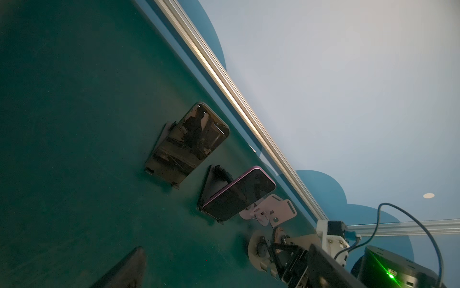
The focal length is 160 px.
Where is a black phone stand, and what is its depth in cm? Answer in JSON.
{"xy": [219, 178], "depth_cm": 40.7}
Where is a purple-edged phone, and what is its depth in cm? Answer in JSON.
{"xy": [253, 185], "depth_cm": 29.9}
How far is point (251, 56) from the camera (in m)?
0.408
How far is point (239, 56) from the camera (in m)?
0.416
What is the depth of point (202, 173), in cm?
38.2
